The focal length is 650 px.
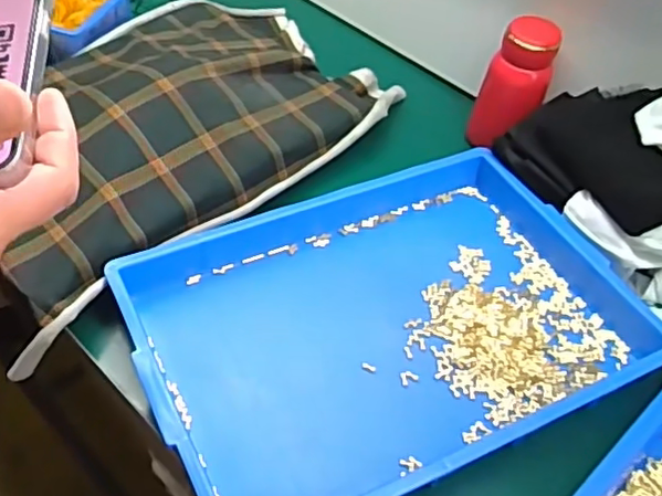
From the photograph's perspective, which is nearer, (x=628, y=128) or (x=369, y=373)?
(x=369, y=373)

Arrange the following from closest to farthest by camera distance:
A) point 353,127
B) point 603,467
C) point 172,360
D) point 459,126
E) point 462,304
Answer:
point 603,467
point 172,360
point 462,304
point 353,127
point 459,126

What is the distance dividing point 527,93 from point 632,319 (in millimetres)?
275

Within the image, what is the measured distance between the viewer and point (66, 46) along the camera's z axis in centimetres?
80.6

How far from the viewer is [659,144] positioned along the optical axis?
2.078ft

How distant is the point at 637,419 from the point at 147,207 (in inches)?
18.18

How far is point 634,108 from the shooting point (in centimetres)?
65.5

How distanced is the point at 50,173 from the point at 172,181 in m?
0.396

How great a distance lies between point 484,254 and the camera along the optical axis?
669 mm

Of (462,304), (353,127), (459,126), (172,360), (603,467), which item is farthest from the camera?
(459,126)

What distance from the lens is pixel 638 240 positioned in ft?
2.047

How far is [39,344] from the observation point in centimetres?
53.2

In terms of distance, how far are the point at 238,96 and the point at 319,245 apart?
188 millimetres

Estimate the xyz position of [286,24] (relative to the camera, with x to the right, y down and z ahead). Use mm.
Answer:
(-63, -308, 921)

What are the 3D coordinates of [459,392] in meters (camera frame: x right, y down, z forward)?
(0.109, 0.124, 0.554)

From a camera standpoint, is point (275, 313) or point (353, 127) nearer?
point (275, 313)

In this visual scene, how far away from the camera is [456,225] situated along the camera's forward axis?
69.8 cm

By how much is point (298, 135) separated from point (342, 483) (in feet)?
1.229

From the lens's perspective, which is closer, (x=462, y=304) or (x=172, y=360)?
(x=172, y=360)

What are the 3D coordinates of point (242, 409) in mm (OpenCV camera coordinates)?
(-74, 136, 533)

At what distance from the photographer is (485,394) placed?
0.555 m

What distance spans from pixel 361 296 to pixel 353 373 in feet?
0.282

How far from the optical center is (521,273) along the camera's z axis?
2.166 feet
